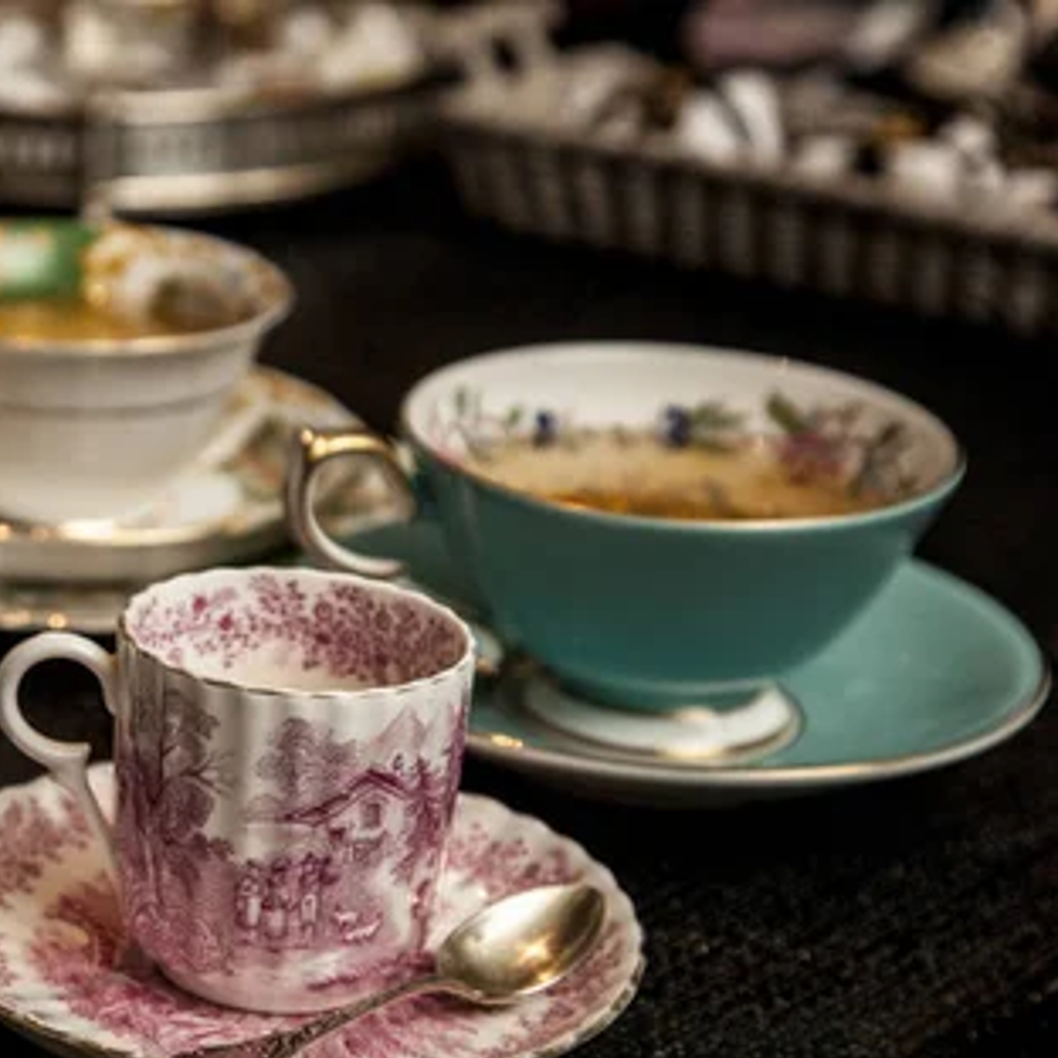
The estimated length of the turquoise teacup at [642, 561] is 13cm.
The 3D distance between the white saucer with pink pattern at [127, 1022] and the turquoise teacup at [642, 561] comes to 16cm.
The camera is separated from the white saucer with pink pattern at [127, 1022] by 67cm.
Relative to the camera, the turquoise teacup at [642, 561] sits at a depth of 76cm.
